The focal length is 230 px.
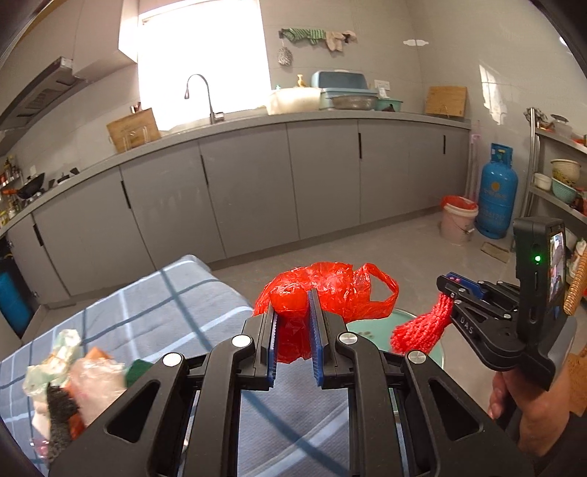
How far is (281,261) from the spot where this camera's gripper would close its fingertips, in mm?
1144

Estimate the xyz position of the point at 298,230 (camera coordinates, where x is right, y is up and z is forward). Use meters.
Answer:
(0.045, 0.061, 1.277)

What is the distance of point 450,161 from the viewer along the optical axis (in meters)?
1.40

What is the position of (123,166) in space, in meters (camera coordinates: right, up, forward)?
(-0.804, 0.360, 0.832)

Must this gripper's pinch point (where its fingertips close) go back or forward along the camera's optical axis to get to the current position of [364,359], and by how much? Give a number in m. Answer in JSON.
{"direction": "back", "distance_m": 0.067}

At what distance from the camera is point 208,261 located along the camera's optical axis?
119.5 cm

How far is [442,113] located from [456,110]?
166 mm

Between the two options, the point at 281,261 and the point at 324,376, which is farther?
the point at 281,261

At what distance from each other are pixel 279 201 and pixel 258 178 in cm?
16.7

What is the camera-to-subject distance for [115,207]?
2.947 ft

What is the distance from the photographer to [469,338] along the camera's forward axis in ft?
0.38

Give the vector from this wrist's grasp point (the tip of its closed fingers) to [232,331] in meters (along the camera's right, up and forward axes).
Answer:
(-0.077, -0.085, 0.149)

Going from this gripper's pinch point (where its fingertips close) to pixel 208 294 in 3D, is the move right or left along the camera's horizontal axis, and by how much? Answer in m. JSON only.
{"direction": "left", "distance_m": 0.135}

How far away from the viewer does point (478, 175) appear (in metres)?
1.35

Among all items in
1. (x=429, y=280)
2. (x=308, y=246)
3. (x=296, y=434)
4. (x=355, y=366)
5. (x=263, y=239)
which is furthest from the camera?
(x=308, y=246)

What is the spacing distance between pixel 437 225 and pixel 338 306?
168.3 centimetres

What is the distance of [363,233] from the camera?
56.58 inches

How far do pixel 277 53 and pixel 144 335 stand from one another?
1.77 metres

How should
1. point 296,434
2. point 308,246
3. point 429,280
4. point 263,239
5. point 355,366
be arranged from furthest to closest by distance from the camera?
point 308,246 → point 263,239 → point 429,280 → point 296,434 → point 355,366

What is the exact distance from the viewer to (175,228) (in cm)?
105.5

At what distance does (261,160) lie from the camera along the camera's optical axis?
104.1 centimetres

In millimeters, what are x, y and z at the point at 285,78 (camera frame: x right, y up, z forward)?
(-35, 1171, 1336)

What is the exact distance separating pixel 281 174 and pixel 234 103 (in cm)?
73.9

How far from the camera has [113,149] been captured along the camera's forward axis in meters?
1.15

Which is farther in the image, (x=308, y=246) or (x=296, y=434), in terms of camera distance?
(x=308, y=246)

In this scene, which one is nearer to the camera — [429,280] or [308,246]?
[429,280]

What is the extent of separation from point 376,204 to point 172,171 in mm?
1182
